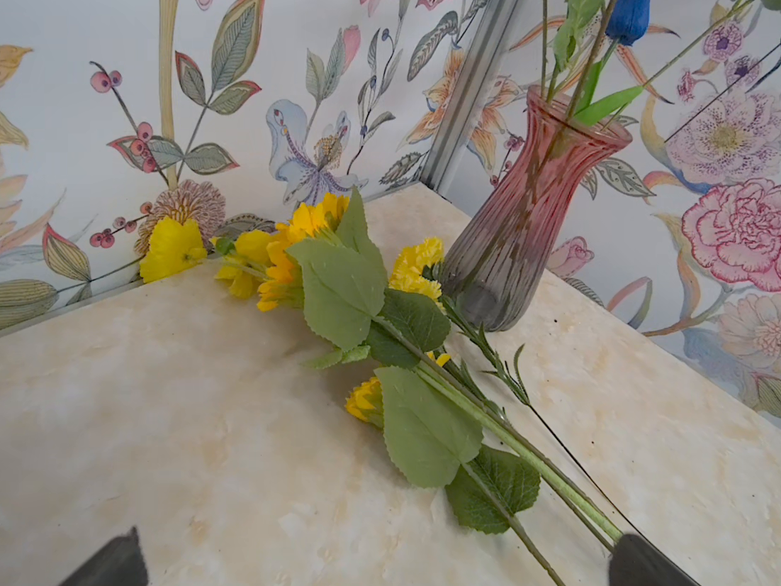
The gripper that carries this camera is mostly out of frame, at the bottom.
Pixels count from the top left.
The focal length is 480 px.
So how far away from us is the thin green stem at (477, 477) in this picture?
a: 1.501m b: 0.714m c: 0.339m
c: 0.339m
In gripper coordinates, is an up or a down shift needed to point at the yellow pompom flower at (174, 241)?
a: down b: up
a: down
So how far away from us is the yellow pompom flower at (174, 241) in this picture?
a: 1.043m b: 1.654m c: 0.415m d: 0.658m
c: 0.415m
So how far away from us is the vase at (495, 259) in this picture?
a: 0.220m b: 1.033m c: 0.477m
c: 0.477m
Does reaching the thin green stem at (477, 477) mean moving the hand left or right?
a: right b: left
a: right
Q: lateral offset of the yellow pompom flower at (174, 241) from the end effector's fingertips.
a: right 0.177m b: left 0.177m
b: left 0.177m
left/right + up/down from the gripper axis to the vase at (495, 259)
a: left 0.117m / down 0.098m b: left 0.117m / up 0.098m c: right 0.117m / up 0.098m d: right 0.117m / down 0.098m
d: right 0.117m / down 0.098m
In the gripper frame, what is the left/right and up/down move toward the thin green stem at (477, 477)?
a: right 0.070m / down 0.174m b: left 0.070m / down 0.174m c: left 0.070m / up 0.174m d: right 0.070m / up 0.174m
a: right 0.070m / down 0.174m
